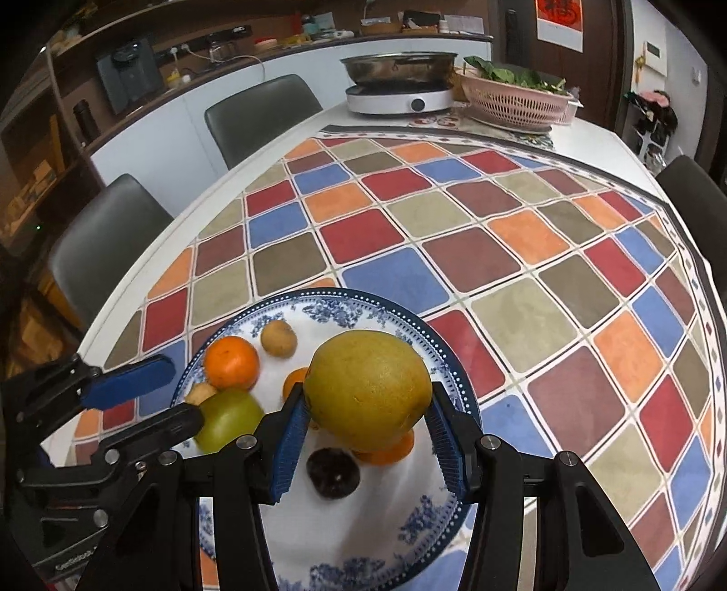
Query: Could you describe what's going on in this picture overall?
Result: A black gripper holds a round yellow-brown fruit above a blue and white patterned plate with other fruit on it. The plate sits on a table with a colourful checked tile pattern, with dark chairs around it. Further back are a pan on a white base and a pink basket of leafy greens.
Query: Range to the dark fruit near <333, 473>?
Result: 5.0 in.
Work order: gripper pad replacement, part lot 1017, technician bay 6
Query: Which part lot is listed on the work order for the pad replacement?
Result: Lot 1017.
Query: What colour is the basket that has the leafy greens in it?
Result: Pale pink.
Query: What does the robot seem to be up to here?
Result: It seems to be picking up a fruit from the plate or placing it there.
